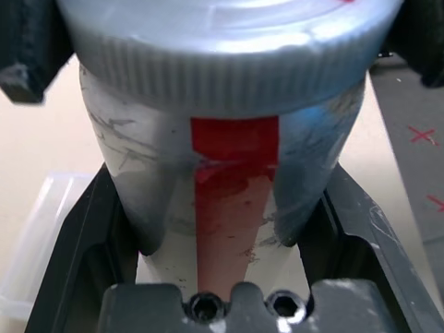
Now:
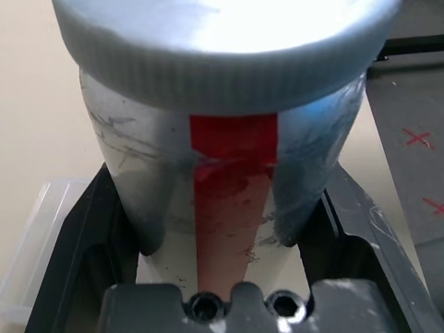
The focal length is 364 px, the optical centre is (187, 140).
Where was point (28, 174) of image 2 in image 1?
[30, 169]
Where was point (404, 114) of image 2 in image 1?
[409, 111]
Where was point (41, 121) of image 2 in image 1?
[43, 116]
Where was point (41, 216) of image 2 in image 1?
[43, 211]
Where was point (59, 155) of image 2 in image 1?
[62, 150]
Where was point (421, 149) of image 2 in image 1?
[425, 147]
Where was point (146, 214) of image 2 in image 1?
on the gripper
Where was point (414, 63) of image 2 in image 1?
hidden
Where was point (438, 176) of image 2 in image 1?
[443, 174]
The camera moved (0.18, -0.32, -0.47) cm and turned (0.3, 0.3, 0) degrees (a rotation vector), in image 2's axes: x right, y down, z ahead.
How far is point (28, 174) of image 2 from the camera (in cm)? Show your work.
In image 1: (30, 169)
Lens distortion: small
With the camera's turn undone = (30, 169) rotated by (-0.3, -0.3, 0) degrees = (28, 171)
Disparity in y = 171 - 174 = -3 px, too small to triangulate
Depth: about 30.5 cm
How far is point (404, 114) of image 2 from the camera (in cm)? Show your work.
In image 1: (409, 111)
Lens distortion: small
With the camera's turn undone = (409, 111) rotated by (-0.3, -0.3, 0) degrees = (406, 113)
Disparity in x = 406 - 404 = 2 px, too small to triangulate
Depth: about 121.6 cm
